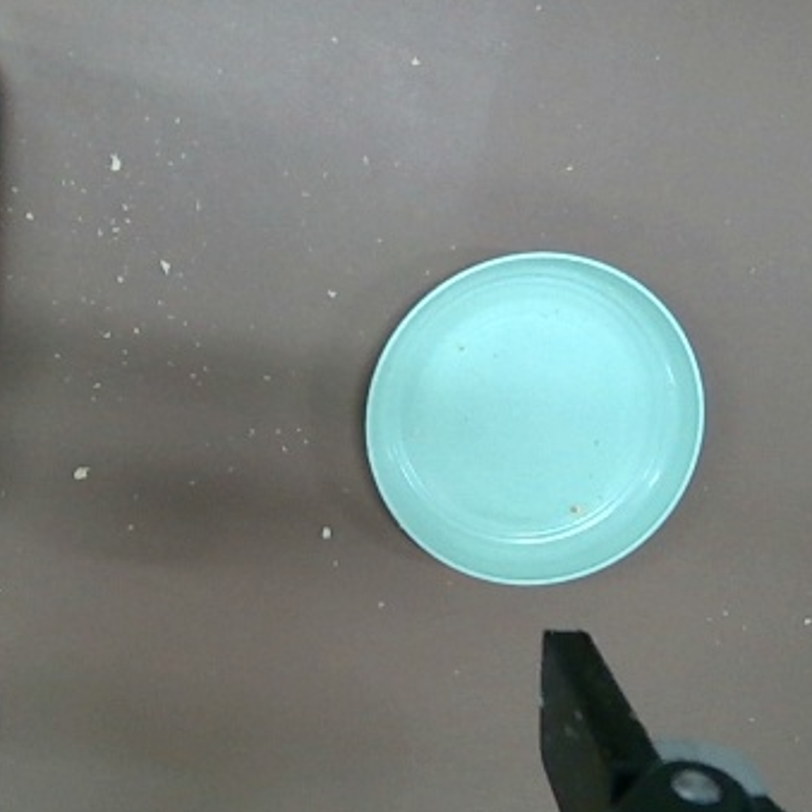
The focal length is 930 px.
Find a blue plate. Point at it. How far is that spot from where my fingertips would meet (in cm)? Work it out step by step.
Where the fingertips would meet: at (270, 651), depth ≈ 16.4 cm
Blue plate: at (537, 396), depth ≈ 55.4 cm
Forward = object depth - fingertip depth = 55.4 - 16.4 = 39.0 cm
Right of the fingertips ≈ 13.5 cm
Down from the fingertips ≈ -0.5 cm
Total distance = √(forward² + right² + down²) = √(39.0² + 13.5² + (-0.5)²) = 41.3 cm
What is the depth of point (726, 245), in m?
0.553
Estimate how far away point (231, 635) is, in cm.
57.3
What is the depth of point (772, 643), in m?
0.587
